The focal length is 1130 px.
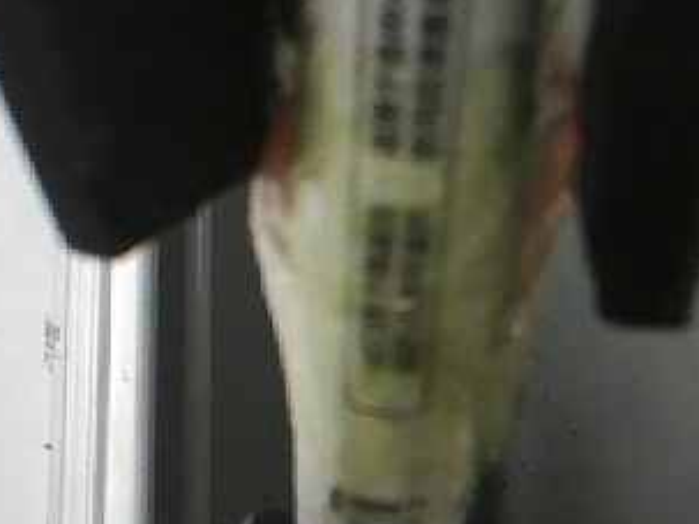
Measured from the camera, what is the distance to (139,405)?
23.6 centimetres

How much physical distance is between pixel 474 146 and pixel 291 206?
0.043 ft

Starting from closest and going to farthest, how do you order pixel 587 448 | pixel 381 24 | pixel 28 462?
pixel 381 24 → pixel 28 462 → pixel 587 448

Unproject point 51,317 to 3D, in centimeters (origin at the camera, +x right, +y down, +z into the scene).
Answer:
(-6.1, 1.1, 23.6)

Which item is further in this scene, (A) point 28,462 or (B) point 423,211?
(A) point 28,462

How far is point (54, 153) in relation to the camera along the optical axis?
62 mm

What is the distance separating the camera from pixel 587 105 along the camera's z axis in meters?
0.06

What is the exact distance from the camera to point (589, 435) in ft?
2.81

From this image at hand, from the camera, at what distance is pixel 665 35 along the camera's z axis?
0.06 metres

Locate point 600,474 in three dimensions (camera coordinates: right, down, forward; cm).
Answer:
(19.2, 16.2, 86.3)

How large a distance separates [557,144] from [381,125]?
0.01 metres

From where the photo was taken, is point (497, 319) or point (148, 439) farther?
point (148, 439)

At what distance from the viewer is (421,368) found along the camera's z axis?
0.244 ft

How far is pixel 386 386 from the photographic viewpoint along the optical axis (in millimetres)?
75

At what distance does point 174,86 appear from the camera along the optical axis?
6.1cm

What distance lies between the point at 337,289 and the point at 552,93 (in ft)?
0.06

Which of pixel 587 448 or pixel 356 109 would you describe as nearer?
pixel 356 109

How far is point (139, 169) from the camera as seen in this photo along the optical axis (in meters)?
0.06

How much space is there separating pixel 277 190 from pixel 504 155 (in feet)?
0.05

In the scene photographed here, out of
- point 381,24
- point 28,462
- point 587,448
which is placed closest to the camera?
point 381,24

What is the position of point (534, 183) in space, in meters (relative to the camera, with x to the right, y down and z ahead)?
(0.011, -0.005, 0.066)
